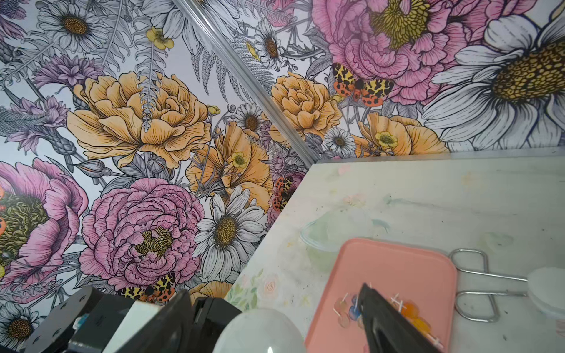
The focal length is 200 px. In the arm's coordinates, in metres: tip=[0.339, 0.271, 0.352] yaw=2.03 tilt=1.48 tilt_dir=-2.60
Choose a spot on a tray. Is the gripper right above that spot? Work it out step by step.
Tray: at (397, 269)
Spot straight below the gripper: below the image
Gap right in the image ≈ 0.014 m
Gap up in the image ≈ 0.187 m
Image right, in the arm's axes = (cos(yaw), sin(yaw)) = (cos(2.03), sin(2.03)) = (-0.443, 0.896)
Image up, in the arm's axes = (-sin(yaw), cos(yaw)) = (-0.896, -0.443)
Move = gap right × image right + gap up × image up = 0.014 × (-0.443, 0.896) + 0.187 × (-0.896, -0.443) = (-0.174, -0.070) m
New position = tip + move = (0.339, 0.271) + (-0.174, -0.070) = (0.165, 0.201) m
Distance to move = √((-0.174)² + (-0.070)²) = 0.188 m
Lined up (within 0.02 m)? 0.188 ≥ 0.02, so no
